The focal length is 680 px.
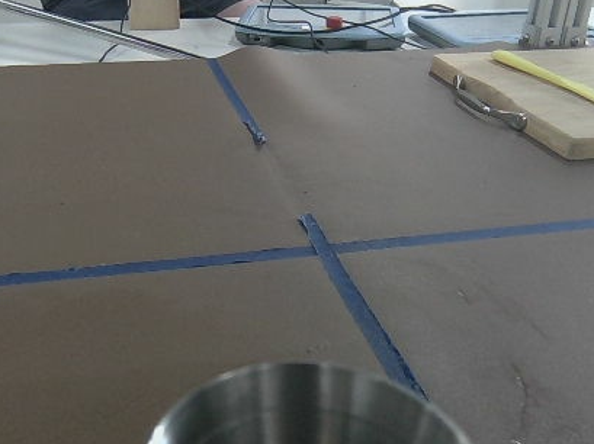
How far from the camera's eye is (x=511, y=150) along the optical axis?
0.516 m

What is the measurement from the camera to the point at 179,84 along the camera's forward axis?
2.055 ft

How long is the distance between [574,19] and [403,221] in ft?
1.601

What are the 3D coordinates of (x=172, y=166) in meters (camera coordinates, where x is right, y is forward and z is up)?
(-0.086, 0.463, 0.039)

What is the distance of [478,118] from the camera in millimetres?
575

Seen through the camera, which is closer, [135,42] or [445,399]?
[445,399]

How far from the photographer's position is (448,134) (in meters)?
0.538

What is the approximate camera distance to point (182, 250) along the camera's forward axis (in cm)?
36.4

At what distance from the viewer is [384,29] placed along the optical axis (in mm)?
1176

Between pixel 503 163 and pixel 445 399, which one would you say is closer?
pixel 445 399

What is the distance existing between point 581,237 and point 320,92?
29.4cm

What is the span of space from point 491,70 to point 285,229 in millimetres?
347

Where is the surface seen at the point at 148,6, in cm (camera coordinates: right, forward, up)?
(-27.4, 123.0, 39.9)

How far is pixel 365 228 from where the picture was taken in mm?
398

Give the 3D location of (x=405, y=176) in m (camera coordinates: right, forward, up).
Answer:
(0.074, 0.465, 0.031)

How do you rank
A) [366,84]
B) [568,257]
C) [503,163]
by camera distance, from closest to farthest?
1. [568,257]
2. [503,163]
3. [366,84]

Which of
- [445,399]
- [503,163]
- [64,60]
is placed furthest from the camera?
[64,60]

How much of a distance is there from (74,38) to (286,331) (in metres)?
1.026

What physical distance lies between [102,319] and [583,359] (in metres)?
0.214

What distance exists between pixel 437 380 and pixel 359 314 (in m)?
0.053

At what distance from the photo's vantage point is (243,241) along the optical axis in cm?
37.7

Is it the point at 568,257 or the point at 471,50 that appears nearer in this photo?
the point at 568,257

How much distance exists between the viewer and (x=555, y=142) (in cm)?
51.1
